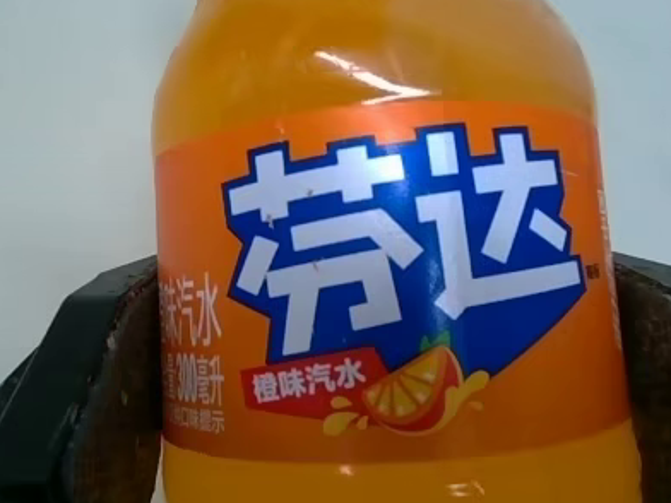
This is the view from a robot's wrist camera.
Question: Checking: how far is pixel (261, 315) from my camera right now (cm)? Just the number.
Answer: 7.0

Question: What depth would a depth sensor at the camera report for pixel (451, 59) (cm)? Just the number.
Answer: 7.2

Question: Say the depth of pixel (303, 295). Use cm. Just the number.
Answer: 6.9

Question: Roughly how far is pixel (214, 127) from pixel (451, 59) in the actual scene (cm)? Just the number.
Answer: 2.7

